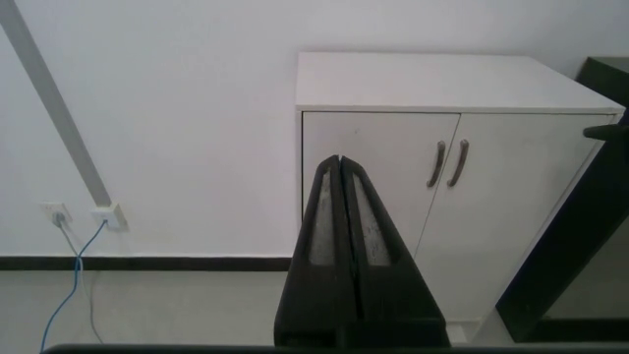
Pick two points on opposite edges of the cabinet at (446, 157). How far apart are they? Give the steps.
Actual size ≈ 54.1 cm
Edges: (299, 60), (547, 224)
Apparent size = √((547 − 299)² + (224 − 60)²) = 297 px
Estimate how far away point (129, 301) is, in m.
0.97
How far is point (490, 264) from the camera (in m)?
0.67
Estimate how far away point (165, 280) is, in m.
1.02
